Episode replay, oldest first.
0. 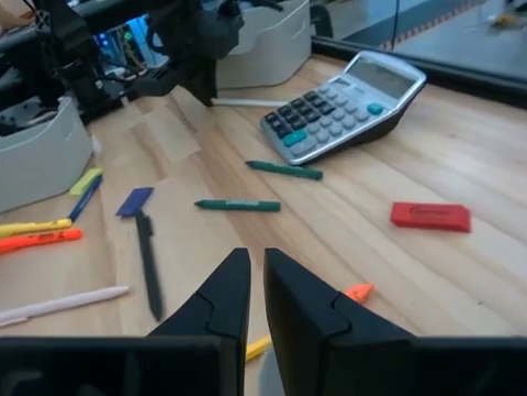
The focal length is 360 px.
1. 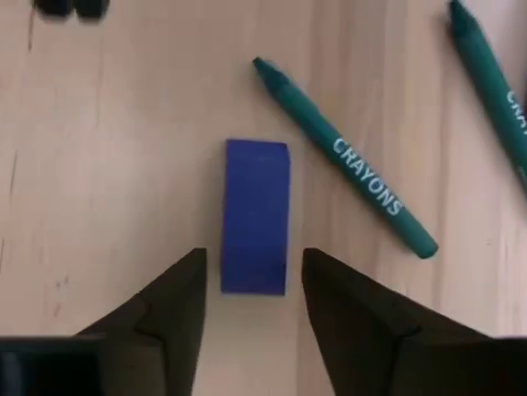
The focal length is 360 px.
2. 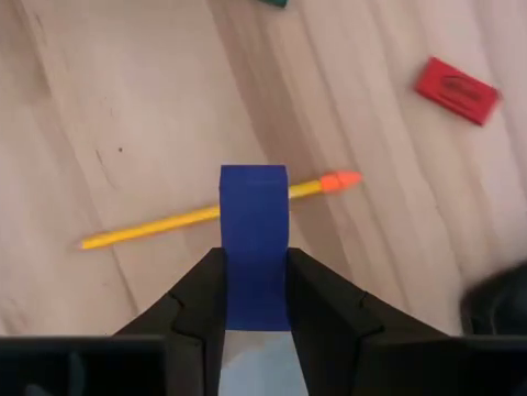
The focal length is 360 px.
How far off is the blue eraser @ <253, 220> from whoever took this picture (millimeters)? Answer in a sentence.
Seen from the camera, the blue eraser @ <253, 220> lies at a depth of 102 millimetres.
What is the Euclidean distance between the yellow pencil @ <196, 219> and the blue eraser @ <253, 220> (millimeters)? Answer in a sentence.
The blue eraser @ <253, 220> lies at a distance from the yellow pencil @ <196, 219> of about 126 millimetres.
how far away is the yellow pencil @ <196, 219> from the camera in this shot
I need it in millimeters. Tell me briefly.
The yellow pencil @ <196, 219> is at a depth of 222 millimetres.
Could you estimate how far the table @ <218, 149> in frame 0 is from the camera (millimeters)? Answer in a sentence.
The camera is separated from the table @ <218, 149> in frame 0 by 426 millimetres.
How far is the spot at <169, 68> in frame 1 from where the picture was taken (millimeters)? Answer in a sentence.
Looking through the camera, the spot at <169, 68> in frame 1 is about 114 millimetres away.
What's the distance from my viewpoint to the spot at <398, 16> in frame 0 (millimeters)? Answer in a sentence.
Seen from the camera, the spot at <398, 16> in frame 0 lies at a depth of 3396 millimetres.
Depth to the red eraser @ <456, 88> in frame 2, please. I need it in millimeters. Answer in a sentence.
From the lens, the red eraser @ <456, 88> in frame 2 is about 220 millimetres away.
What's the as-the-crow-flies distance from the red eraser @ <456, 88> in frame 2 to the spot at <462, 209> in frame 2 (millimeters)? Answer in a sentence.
A string stretched from the red eraser @ <456, 88> in frame 2 to the spot at <462, 209> in frame 2 would measure 73 millimetres.
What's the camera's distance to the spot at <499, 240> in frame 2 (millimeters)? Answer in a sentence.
Relative to the camera, the spot at <499, 240> in frame 2 sits at a depth of 236 millimetres.
